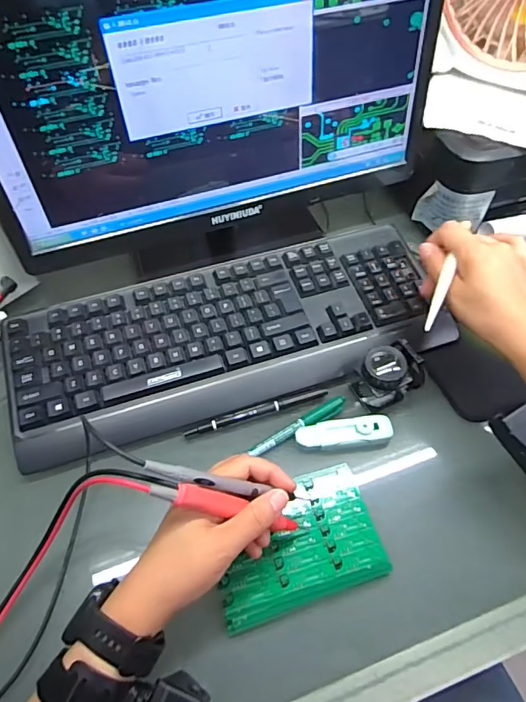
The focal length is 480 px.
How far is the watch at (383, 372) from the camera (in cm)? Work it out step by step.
Endpoints: (356, 397), (417, 354)
Physical span ≈ 7.1 cm
Apparent span = √((417 - 356)² + (397 - 354)²) = 75 px
Depth = focal length × physical span / apparent span = 480 × 7.1 / 75 = 45.4 cm
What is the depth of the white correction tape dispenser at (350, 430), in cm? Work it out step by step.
Endpoints: (295, 439), (393, 428)
Physical span ≈ 9.0 cm
Apparent span = √((393 - 295)² + (439 - 428)²) = 99 px
Depth = focal length × physical span / apparent span = 480 × 9.0 / 99 = 43.6 cm
